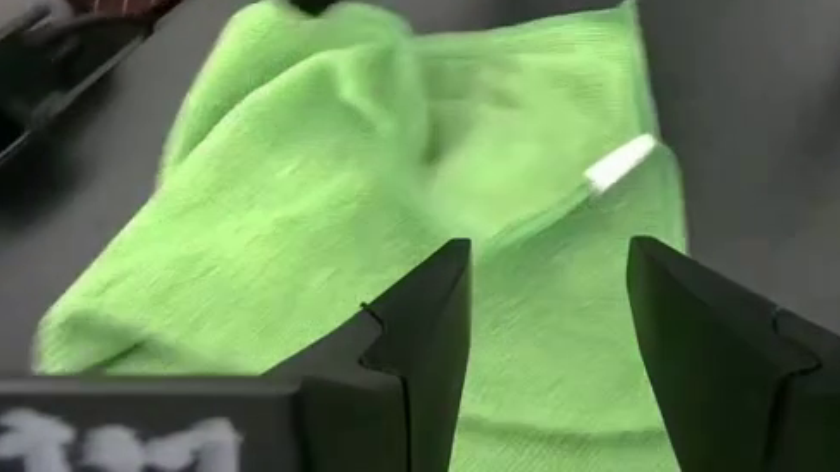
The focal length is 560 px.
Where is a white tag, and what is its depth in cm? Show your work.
Position in the image: (617, 162)
Edges: (589, 185), (651, 137)
Size in pixels = sqrt((651 - 589)^2 + (185 - 137)^2) = 78 px
Real size ≈ 3.0 cm
Depth = focal length * real size / size in pixels = 560 * 3.0 / 78 = 21.5 cm
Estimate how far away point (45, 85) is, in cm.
24.1
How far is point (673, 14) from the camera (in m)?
0.242
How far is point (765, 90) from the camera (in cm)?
21.4
